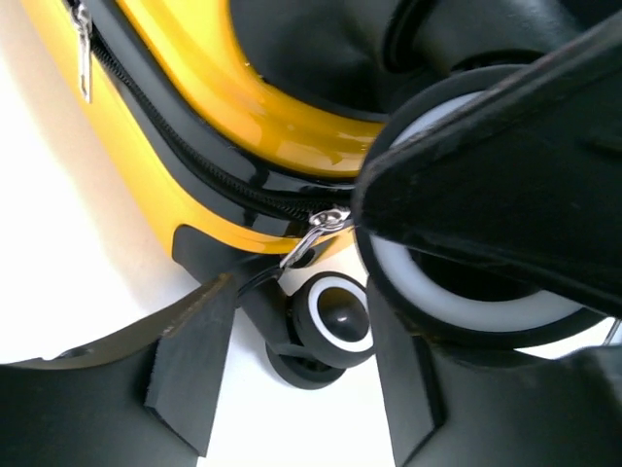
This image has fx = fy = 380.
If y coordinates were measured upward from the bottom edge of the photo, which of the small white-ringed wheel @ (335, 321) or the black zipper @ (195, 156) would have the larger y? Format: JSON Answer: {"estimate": "the black zipper"}
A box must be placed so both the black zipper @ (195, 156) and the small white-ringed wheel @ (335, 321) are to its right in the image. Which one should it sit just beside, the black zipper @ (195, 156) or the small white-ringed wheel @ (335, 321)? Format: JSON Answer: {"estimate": "the black zipper"}
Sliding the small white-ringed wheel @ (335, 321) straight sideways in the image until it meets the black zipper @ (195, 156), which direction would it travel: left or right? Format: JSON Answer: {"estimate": "left"}
